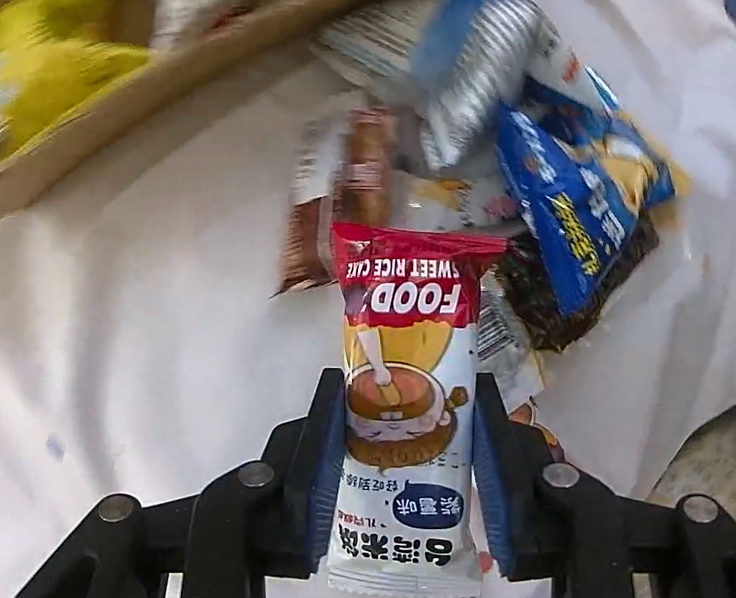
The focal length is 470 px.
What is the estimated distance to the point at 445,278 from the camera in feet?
0.352

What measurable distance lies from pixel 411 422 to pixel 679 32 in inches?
11.44

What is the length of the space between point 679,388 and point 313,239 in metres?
0.195

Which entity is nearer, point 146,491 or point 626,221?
point 626,221

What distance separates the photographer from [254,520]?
72 mm

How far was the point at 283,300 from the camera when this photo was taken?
191mm

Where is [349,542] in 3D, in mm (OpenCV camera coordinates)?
(-6, 60, 106)

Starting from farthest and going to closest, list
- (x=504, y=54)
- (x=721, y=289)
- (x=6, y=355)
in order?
(x=721, y=289) > (x=6, y=355) > (x=504, y=54)

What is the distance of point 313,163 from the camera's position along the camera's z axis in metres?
0.179

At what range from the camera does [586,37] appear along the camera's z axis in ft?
0.697

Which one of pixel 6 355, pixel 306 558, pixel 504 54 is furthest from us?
pixel 6 355

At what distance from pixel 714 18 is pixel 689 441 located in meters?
0.276

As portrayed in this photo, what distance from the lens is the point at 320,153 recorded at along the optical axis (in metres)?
0.180

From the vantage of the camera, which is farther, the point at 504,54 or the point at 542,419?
the point at 542,419

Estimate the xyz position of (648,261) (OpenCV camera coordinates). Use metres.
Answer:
(0.139, -0.017, 0.204)

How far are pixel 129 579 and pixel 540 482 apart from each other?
0.231 ft

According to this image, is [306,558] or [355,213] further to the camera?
[355,213]

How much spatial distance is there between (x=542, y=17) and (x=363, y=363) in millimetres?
147

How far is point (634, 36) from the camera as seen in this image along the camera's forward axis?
0.702ft

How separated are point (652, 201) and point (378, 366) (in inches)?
5.96

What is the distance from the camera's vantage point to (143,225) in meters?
0.186

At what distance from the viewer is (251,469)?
0.266 ft

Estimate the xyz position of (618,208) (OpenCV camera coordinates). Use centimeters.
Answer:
(9.3, -3.3, 15.7)
